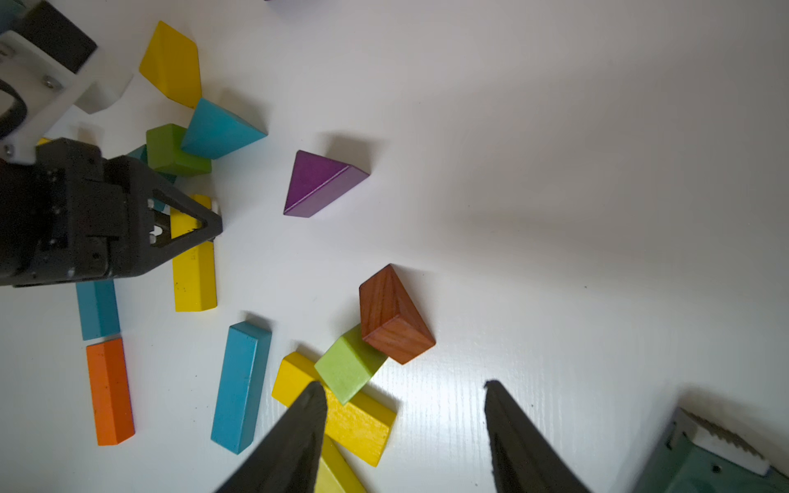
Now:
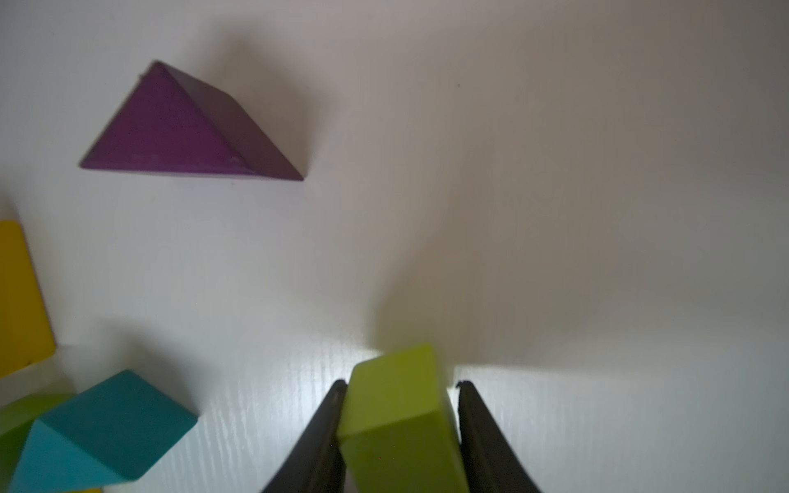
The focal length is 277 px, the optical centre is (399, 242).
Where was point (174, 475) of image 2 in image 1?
[245, 177]
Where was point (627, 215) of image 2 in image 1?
out of view
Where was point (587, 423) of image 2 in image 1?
[472, 96]
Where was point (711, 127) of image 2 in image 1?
out of view
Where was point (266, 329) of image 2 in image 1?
[297, 75]
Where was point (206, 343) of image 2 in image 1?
[267, 89]
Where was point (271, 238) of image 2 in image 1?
[302, 23]
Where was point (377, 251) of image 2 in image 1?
[353, 19]
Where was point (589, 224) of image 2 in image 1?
out of view
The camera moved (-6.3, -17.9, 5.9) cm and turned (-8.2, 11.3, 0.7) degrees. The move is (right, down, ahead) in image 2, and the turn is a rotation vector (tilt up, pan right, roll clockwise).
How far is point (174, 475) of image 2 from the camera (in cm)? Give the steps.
Match in image 1: (245, 177)
Lens distortion: small, but non-square pixels can throw off triangulation
Depth by eye ≈ 12.8 cm
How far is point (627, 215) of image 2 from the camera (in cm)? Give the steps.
Match in image 1: out of view, so can't triangulate
Depth by eye ≈ 9.8 cm
